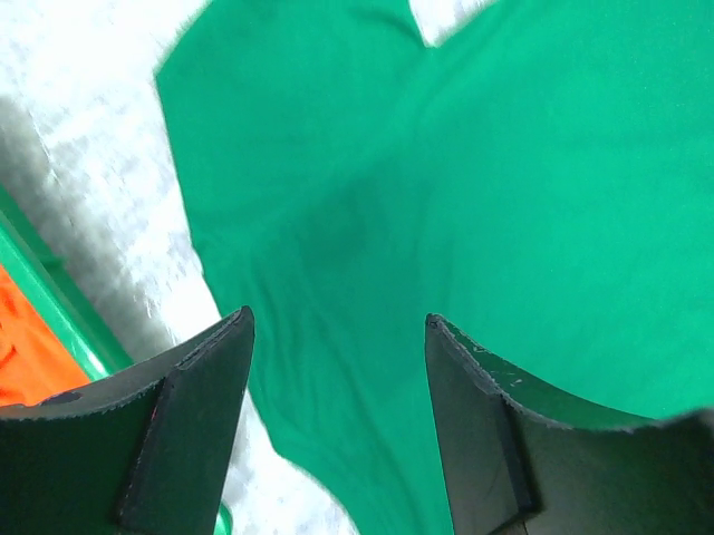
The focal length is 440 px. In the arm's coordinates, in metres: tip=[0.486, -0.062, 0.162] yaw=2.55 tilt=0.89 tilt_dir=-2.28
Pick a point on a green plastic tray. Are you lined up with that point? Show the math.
Green plastic tray: at (36, 270)
Going straight down, the gripper lands at: (319, 295)
Offset right in the image: about -0.149 m
Offset up in the image: about 0.017 m
Image right, in the arm's axes = (cos(yaw), sin(yaw)) = (cos(2.55), sin(2.55)) = (-0.830, 0.558)
Image up, in the arm's axes = (-sin(yaw), cos(yaw)) = (-0.558, -0.830)
Move = offset right * image right + offset up * image up = -0.149 * (-0.830, 0.558) + 0.017 * (-0.558, -0.830) = (0.114, -0.097) m
Target = tip + move = (0.486, -0.062) + (0.114, -0.097) = (0.600, -0.159) m
Length of the move = sqrt(0.114^2 + (-0.097)^2) = 0.150 m
Lined up (within 0.02 m)? 0.150 >= 0.02, so no
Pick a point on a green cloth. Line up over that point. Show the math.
Green cloth: at (507, 181)
Going straight down, the gripper lands at: (319, 295)
Offset right in the image: about 0.132 m
Offset up in the image: about 0.081 m
Image right, in the arm's axes = (cos(yaw), sin(yaw)) = (cos(2.55), sin(2.55)) = (-0.830, 0.558)
Image up, in the arm's axes = (-sin(yaw), cos(yaw)) = (-0.558, -0.830)
Move = offset right * image right + offset up * image up = 0.132 * (-0.830, 0.558) + 0.081 * (-0.558, -0.830) = (-0.155, 0.006) m
Target = tip + move = (0.486, -0.062) + (-0.155, 0.006) = (0.331, -0.056) m
Length of the move = sqrt((-0.155)^2 + 0.006^2) = 0.155 m
Lined up to begin with (within 0.02 m)? 0.155 >= 0.02, so no
